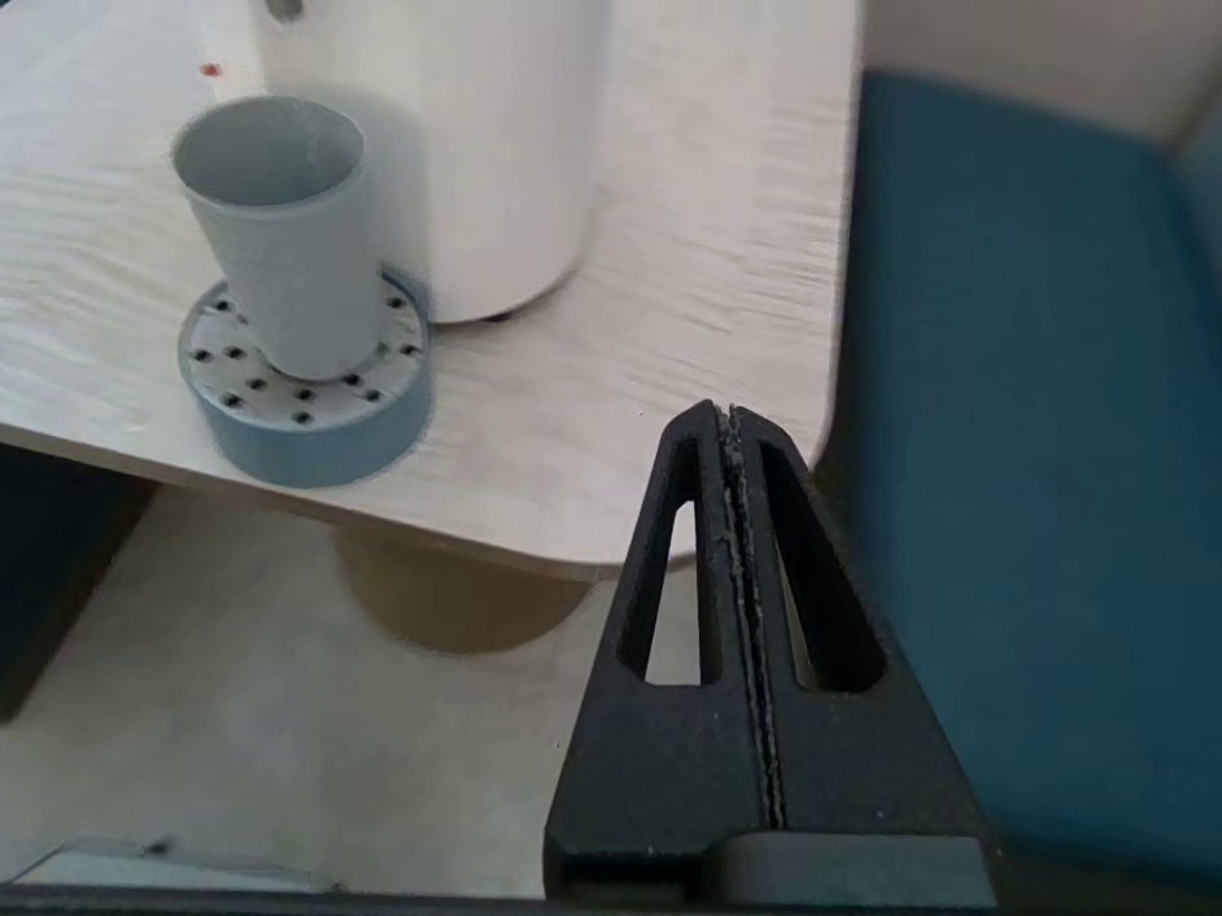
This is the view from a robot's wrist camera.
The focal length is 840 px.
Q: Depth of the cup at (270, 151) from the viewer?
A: About 371 mm.
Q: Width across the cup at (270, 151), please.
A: Roughly 70 mm.
